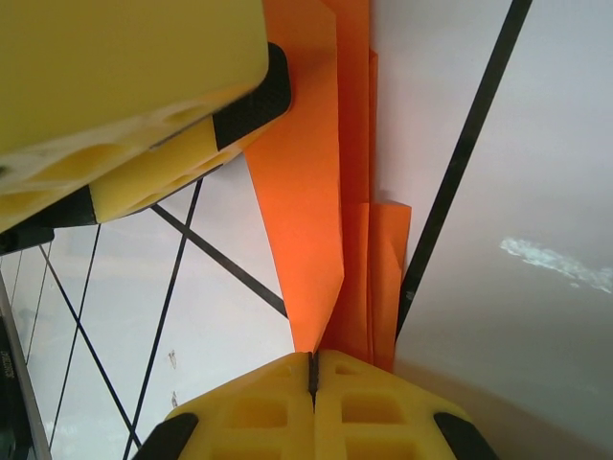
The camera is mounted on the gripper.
Depth of the spot at pixel [109, 417] from the viewer, in metres? -> 0.195m.
Between the spot at pixel [491, 420] and the spot at pixel [241, 192], which is further from where the shot was taken? -> The spot at pixel [241, 192].
Give an estimate of the distance between the spot at pixel [109, 417] and the spot at pixel [152, 397]. (in metres) -> 0.052m.
